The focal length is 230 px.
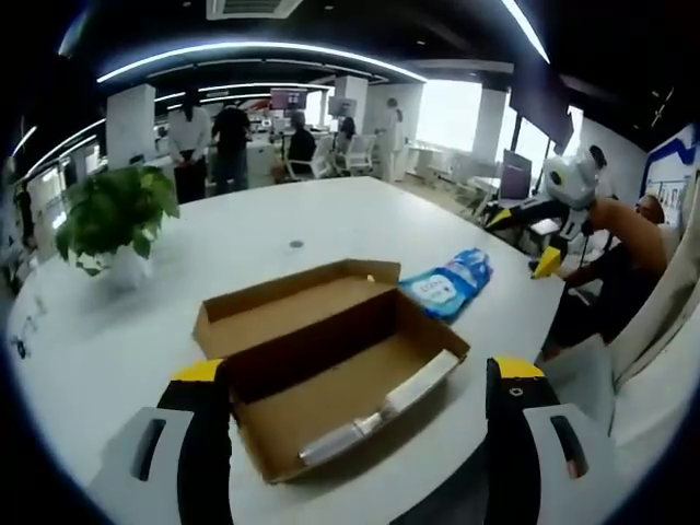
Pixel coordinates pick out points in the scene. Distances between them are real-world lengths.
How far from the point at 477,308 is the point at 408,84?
635.9 cm

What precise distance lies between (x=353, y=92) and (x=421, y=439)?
22.110 ft

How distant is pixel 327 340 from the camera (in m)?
0.314

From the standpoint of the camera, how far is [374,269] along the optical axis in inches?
16.40

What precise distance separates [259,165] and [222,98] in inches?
166.82

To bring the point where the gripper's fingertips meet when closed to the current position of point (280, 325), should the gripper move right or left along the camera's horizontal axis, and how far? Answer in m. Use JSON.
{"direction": "left", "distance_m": 0.103}

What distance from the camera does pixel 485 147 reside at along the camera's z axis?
3.873 meters

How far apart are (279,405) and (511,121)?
524.0cm

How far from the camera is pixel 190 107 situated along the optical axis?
1.421m

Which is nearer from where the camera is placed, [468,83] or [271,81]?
[468,83]

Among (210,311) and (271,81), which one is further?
(271,81)

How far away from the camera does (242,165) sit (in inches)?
94.22

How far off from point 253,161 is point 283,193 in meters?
2.185

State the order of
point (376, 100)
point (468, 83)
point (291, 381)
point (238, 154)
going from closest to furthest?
point (291, 381), point (238, 154), point (468, 83), point (376, 100)

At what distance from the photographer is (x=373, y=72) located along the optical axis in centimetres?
450.0

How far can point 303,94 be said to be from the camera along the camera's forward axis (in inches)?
106.43

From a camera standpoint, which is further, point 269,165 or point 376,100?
point 376,100

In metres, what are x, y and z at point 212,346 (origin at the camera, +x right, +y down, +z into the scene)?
(-0.190, 0.112, 0.243)

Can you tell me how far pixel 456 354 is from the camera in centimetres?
28.8

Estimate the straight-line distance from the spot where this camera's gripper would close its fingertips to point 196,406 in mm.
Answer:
89

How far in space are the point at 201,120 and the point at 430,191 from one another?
3801 millimetres

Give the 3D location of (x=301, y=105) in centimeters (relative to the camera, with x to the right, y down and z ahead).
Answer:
(-84.0, -227.6, 278.0)

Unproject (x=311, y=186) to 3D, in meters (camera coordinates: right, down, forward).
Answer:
(-0.226, -0.354, 1.055)

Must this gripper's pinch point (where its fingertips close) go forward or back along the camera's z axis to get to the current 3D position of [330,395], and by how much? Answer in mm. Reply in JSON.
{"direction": "forward", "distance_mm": 158}

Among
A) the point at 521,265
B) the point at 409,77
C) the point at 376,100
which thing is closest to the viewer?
the point at 521,265

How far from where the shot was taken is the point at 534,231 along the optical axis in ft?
2.270

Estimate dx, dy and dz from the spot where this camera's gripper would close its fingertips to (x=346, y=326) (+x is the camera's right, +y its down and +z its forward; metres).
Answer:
(-0.015, 0.046, 0.202)
